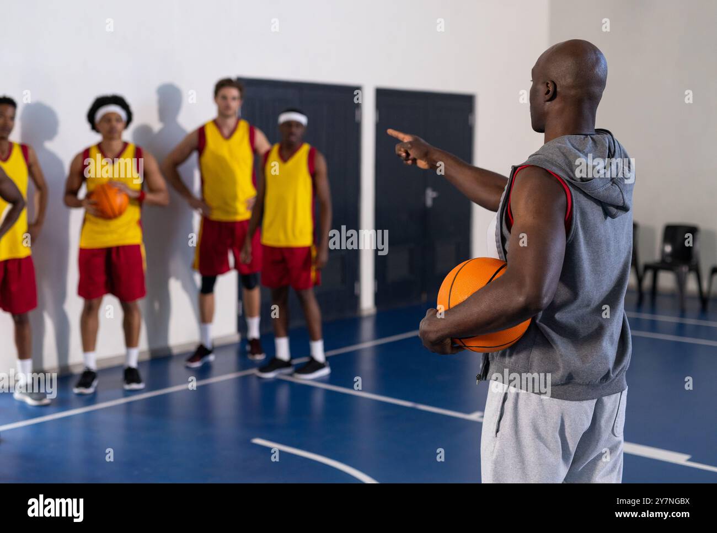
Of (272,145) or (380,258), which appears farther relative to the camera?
(380,258)

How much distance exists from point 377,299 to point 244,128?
2.49 meters

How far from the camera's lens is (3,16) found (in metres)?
5.04

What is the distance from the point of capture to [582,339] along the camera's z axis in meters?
1.73

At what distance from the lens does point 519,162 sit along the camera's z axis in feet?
30.4

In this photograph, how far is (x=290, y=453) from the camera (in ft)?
13.1

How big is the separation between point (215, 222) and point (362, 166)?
2.07 metres

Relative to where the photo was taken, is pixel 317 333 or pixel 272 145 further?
pixel 272 145

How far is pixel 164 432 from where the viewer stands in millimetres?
4320

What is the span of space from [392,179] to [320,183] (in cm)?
259

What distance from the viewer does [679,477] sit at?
3.72 metres

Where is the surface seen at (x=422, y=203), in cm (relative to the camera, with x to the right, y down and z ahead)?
(63, -63, 827)

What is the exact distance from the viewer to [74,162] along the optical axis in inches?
205

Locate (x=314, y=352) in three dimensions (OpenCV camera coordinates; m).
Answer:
(-0.29, 0.57, 5.52)

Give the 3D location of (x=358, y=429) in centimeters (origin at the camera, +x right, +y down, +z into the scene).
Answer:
(0, 86, 440)

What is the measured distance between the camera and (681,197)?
883 cm

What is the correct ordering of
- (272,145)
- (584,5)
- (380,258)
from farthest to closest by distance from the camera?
(584,5) > (380,258) > (272,145)

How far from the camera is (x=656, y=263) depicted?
8.27 metres

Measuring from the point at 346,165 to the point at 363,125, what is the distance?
40 cm

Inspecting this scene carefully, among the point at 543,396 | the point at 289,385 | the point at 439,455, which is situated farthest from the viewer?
the point at 289,385

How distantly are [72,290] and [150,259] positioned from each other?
2.20 ft

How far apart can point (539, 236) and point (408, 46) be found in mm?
6642
